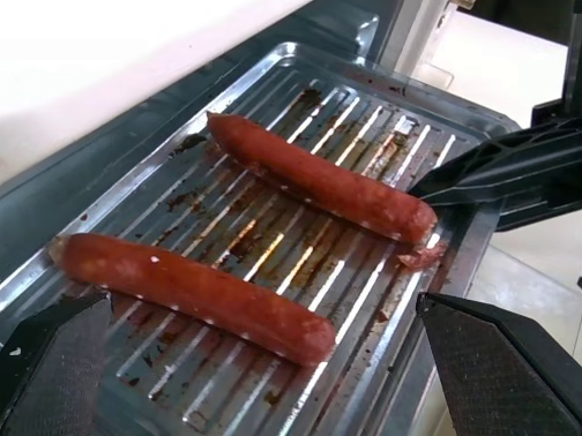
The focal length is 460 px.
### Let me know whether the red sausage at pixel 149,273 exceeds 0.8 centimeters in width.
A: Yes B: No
A

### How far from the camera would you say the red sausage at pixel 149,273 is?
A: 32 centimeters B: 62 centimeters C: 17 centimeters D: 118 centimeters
C

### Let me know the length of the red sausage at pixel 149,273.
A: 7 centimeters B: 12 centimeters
B

